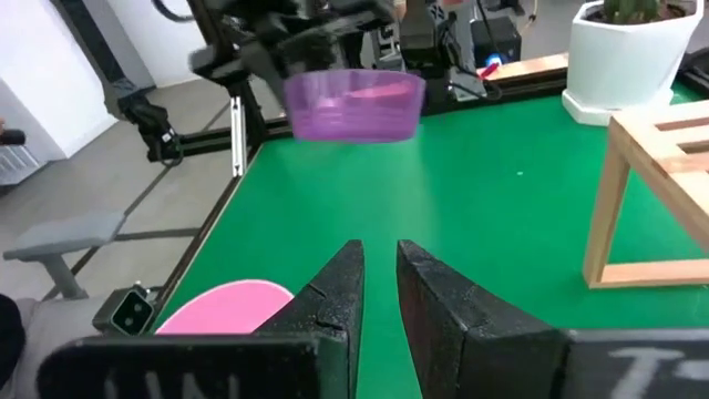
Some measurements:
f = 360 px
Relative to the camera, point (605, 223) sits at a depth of 11.1 inches.
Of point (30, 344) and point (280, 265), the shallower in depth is point (280, 265).
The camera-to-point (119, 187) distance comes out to 123.3 inches.
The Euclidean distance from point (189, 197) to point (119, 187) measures 37.8 inches.
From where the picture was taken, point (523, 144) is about 20.9 inches away.
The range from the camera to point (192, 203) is 101.5 inches.
